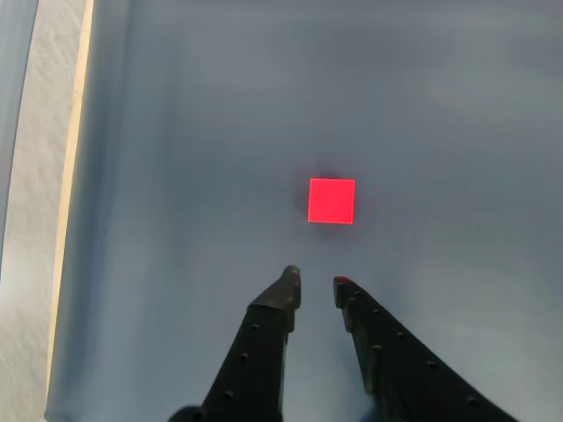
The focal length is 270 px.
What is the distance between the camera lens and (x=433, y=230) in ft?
0.67

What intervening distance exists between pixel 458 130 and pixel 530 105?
0.06 metres

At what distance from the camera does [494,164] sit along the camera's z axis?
7.85 inches

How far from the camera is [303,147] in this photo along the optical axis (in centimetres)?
21.8

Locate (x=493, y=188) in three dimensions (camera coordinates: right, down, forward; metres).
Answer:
(0.163, -0.017, 0.200)

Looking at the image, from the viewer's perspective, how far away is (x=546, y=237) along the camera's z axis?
0.20 meters

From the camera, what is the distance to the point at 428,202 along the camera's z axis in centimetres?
20.5

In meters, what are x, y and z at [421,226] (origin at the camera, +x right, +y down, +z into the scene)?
(0.110, 0.012, 0.206)

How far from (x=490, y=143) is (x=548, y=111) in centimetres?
5.0

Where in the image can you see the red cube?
(332, 200)

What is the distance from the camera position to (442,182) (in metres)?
0.20

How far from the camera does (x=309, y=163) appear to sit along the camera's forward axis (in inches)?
8.55

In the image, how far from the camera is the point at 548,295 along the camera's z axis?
19.5 centimetres
